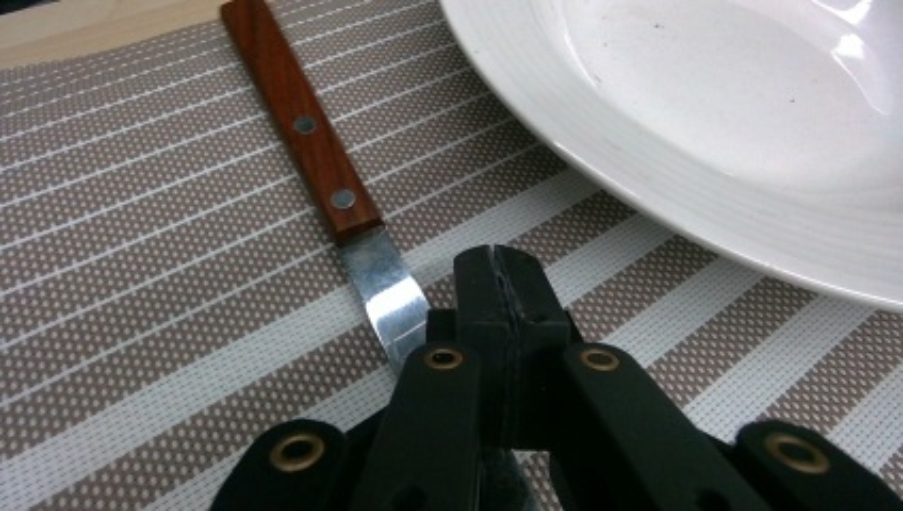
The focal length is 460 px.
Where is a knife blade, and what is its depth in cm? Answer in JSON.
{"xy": [392, 299], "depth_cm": 11.0}
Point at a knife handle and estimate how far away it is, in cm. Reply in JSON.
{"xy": [324, 165], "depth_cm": 12.2}
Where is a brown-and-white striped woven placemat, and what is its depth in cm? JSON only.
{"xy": [186, 331], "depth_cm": 10.5}
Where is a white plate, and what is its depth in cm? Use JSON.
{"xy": [718, 103], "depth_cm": 14.5}
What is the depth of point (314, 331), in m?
0.107
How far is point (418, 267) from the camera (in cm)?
11.7
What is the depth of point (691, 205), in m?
0.091
